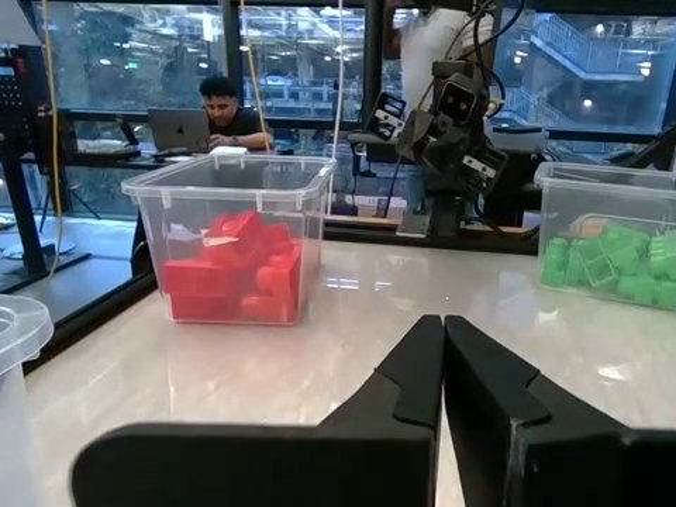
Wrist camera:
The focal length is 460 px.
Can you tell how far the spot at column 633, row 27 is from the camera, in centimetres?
Maybe 309.3 cm.
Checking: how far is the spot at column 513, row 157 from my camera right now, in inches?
Its depth is about 37.9 in.
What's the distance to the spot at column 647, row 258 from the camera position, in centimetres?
Somewhere near 52.6 cm.
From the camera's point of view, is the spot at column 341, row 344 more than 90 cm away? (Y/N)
N
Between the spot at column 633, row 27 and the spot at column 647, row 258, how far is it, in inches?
Looks like 138.7 in.
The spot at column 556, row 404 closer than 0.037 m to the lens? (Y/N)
N
